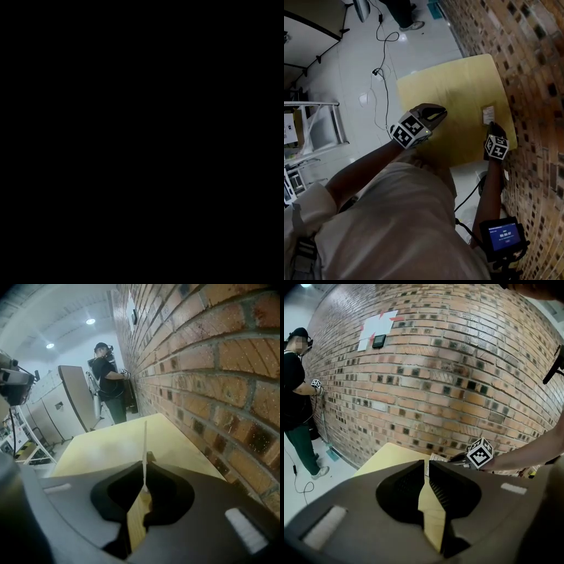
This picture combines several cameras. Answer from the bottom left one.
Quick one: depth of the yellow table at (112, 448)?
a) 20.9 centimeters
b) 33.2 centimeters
b

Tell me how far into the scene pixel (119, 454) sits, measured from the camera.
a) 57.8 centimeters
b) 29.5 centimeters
b

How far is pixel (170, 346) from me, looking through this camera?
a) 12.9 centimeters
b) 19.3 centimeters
b

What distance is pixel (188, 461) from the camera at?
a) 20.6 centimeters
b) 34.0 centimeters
a

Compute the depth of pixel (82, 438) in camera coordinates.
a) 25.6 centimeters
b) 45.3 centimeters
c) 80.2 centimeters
b

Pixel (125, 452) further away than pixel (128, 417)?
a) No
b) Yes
a

